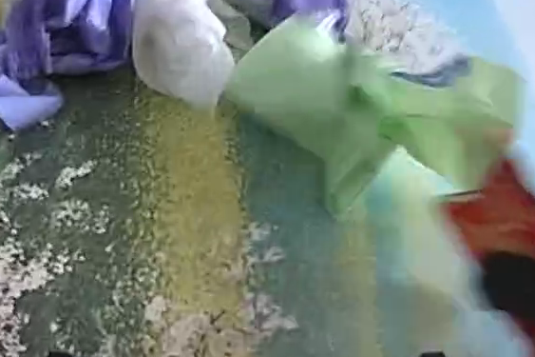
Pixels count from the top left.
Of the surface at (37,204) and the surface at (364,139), the surface at (364,139) is higher.
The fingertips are 0.029 m off the work surface.
